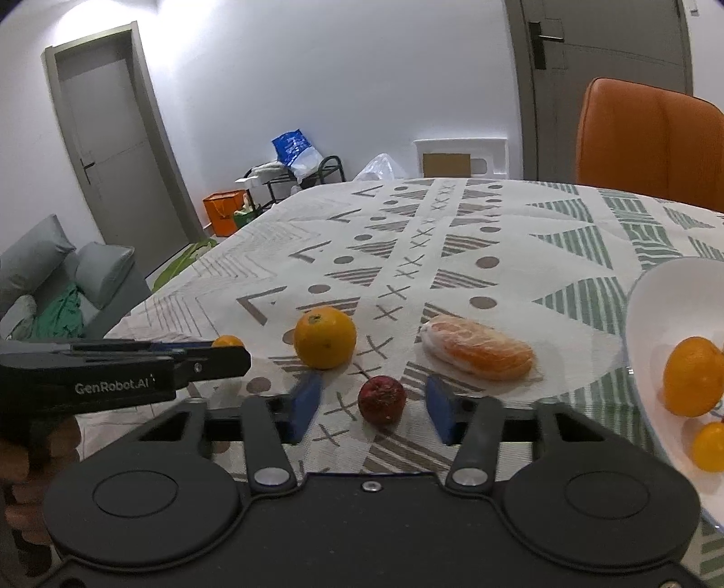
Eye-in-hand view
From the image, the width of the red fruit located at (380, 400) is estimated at 24mm.
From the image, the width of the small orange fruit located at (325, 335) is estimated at 38mm.
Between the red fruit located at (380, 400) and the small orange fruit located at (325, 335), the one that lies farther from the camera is the small orange fruit.
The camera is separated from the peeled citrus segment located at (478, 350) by 172mm.
